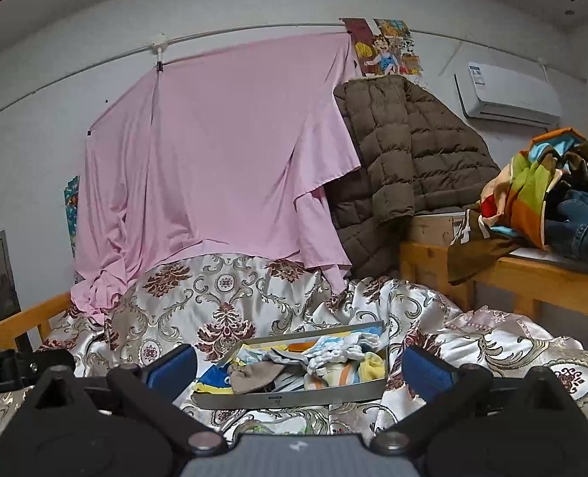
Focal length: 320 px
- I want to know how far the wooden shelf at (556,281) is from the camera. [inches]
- 13.9 in
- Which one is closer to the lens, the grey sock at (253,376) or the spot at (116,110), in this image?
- the grey sock at (253,376)
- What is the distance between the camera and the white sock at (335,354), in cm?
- 50.3 cm
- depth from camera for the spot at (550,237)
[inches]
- 14.7 in
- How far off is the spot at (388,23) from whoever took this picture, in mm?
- 1425 mm
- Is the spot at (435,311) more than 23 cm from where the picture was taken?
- yes
